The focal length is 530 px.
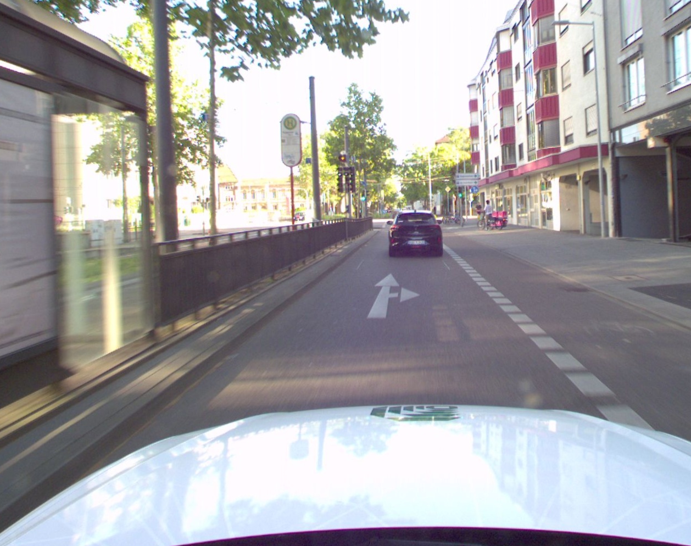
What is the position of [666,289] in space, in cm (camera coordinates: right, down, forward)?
(557, 29, 873)

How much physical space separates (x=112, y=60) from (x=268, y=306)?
3901mm

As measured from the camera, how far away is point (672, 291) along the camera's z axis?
8.40 m

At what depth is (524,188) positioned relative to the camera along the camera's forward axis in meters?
35.4

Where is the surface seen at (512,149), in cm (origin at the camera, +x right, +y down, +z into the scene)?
(1299, -940, 3899)

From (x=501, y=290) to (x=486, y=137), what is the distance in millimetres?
43941

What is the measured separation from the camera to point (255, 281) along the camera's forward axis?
898 cm

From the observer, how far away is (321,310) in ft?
26.3

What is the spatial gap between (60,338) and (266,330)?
293 cm

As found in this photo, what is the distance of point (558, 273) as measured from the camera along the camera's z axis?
38.2 ft

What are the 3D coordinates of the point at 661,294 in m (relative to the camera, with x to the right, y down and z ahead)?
(5.13, 0.36, 8.19)

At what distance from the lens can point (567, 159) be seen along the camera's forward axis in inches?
886

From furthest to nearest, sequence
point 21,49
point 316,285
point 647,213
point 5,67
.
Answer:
point 647,213, point 316,285, point 21,49, point 5,67

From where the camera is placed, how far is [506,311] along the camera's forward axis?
7.55 metres

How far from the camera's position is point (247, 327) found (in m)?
6.58

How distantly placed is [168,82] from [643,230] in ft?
62.4

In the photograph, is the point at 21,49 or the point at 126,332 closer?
the point at 21,49

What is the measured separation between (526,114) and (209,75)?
2919cm

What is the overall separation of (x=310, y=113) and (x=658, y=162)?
1379 centimetres

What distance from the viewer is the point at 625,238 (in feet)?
61.7

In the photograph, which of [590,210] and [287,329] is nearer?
[287,329]

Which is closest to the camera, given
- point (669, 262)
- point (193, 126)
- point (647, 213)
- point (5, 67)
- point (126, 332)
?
point (5, 67)

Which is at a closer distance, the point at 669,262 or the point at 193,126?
the point at 669,262
